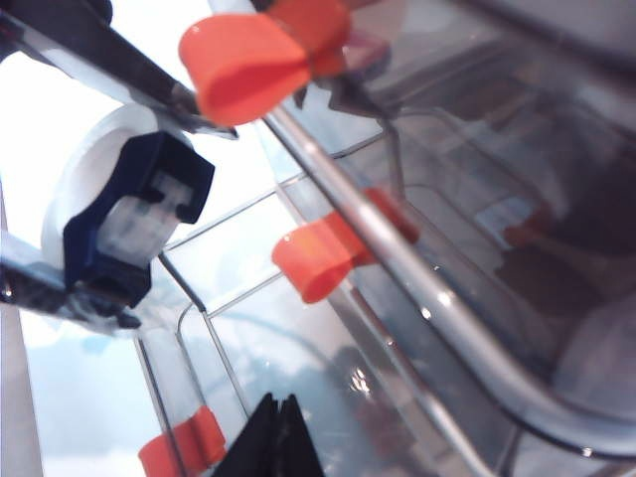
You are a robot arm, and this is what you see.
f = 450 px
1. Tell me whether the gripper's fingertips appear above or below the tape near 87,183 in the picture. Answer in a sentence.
The gripper's fingertips appear below the tape near 87,183 in the picture.
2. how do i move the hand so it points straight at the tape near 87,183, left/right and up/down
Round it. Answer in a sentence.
I'd say 5 cm left and 4 cm up.
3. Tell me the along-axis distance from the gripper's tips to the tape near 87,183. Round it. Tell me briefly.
3 cm more.
